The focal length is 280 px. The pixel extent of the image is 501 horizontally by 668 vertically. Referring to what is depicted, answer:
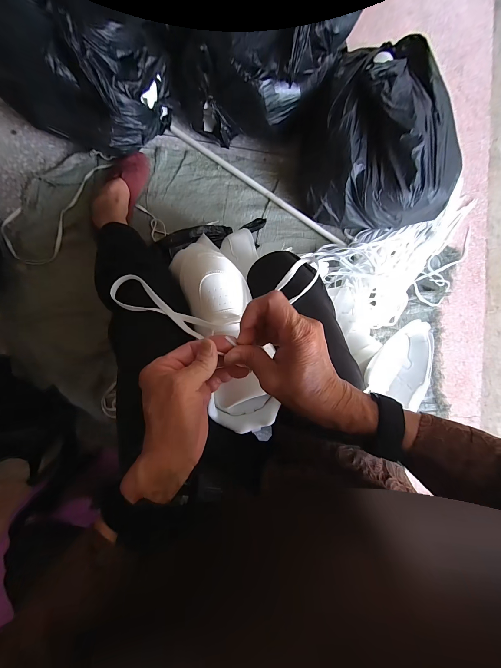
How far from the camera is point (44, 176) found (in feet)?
2.462

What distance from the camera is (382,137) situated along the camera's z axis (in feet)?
2.062

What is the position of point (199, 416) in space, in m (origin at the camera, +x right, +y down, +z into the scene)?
(-0.044, 0.070, 0.235)

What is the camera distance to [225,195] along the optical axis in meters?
0.798

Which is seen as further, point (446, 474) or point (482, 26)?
point (482, 26)

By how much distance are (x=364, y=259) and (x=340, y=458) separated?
625 mm

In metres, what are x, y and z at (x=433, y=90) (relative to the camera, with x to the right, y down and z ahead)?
(0.417, -0.554, 0.629)

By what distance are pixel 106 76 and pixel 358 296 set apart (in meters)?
0.766

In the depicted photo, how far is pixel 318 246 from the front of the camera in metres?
0.836

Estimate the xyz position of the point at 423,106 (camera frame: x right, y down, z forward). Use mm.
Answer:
(379, -499, 607)

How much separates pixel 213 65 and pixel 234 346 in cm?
69.0

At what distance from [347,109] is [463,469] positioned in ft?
2.412

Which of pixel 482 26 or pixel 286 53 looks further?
pixel 482 26

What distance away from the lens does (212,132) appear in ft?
2.564

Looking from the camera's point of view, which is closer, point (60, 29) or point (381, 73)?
point (60, 29)

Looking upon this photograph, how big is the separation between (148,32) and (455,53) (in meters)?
0.979

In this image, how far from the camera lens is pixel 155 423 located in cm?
21.8

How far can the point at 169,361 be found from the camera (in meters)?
0.254

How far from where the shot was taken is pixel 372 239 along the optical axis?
83.9 centimetres

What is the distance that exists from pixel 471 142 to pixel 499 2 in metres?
0.532

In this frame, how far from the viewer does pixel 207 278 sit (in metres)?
0.355

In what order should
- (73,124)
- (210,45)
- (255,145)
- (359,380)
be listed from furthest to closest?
(255,145), (73,124), (210,45), (359,380)

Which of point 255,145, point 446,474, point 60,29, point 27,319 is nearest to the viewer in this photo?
point 446,474
